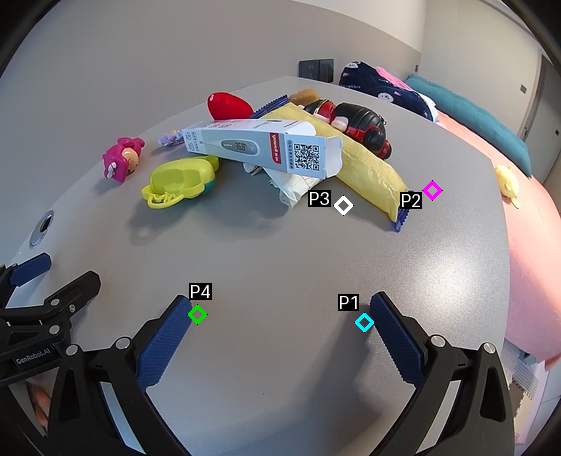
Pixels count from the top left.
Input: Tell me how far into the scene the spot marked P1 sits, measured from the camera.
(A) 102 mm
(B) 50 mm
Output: (A)
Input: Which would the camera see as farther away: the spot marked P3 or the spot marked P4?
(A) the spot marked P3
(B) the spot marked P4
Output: (A)
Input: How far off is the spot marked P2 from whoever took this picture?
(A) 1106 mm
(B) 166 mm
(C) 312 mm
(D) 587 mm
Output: (B)
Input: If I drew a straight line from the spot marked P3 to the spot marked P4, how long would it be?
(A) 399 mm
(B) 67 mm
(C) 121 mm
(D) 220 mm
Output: (C)
